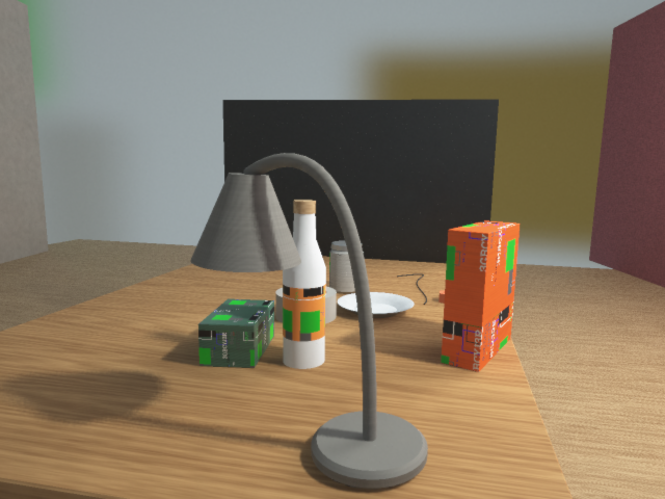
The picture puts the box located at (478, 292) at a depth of 0.63 m.
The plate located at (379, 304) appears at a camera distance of 0.96 m.
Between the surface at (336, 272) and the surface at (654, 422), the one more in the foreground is the surface at (336, 272).
